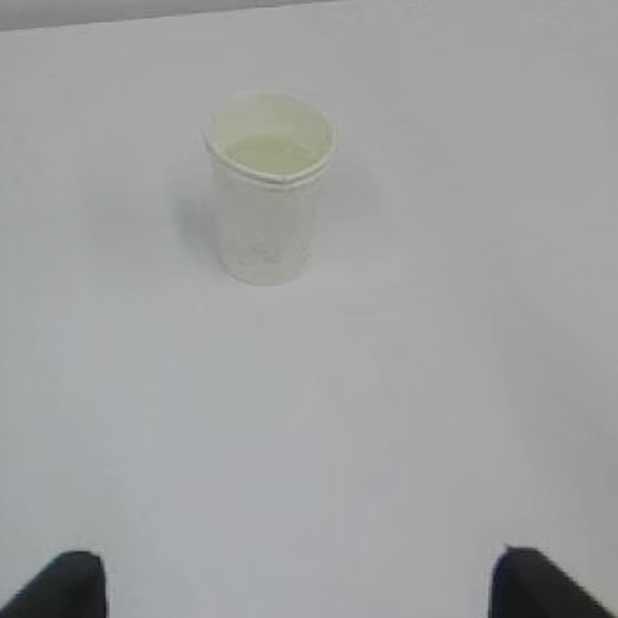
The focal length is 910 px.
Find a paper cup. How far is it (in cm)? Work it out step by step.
Pixel: (268, 140)
Opposite edges: (270, 93), (270, 283)
Span in pixels = 283 − 93 = 190 px
Real span ≈ 10.5 cm
Distance = focal length × real span / span in pixels = 910 × 10.5 / 190 = 50.3 cm
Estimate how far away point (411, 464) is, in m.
0.440
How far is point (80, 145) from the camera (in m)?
0.591
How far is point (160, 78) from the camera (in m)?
0.643
